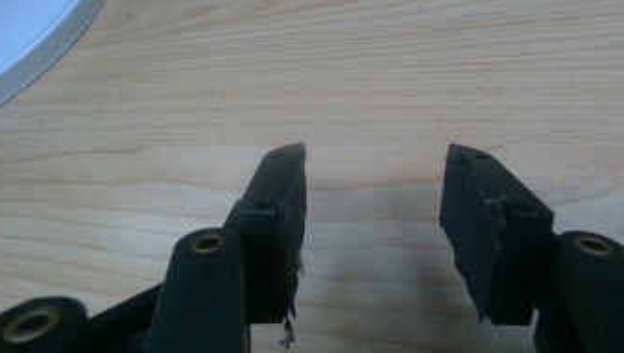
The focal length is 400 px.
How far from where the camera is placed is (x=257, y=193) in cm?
8.2

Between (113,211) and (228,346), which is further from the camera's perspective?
(113,211)

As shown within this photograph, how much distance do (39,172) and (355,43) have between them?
0.146 m

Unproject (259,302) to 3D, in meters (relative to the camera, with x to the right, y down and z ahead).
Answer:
(-0.010, 0.024, 0.080)

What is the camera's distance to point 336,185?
0.455ft

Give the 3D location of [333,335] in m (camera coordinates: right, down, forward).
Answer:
(0.006, 0.044, 0.114)

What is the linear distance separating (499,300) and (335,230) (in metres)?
0.063

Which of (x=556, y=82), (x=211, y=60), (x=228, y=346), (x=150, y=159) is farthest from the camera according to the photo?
(x=211, y=60)

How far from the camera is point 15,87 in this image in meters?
0.208

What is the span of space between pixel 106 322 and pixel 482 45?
15.8 cm

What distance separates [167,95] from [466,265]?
15.1cm

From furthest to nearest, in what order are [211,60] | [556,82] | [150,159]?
[211,60] → [150,159] → [556,82]

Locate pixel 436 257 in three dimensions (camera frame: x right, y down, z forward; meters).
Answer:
(0.037, 0.024, 0.118)

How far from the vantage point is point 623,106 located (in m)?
0.130

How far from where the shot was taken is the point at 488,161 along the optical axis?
8.7cm

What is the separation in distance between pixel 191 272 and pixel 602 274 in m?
0.064

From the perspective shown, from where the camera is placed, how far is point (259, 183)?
0.086 meters

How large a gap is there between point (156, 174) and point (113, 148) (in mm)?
29

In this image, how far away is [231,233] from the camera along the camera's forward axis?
0.076 m

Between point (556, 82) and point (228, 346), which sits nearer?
point (228, 346)

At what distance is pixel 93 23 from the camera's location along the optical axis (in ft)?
0.768

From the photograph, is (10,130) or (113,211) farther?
(10,130)

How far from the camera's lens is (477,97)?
0.478 feet
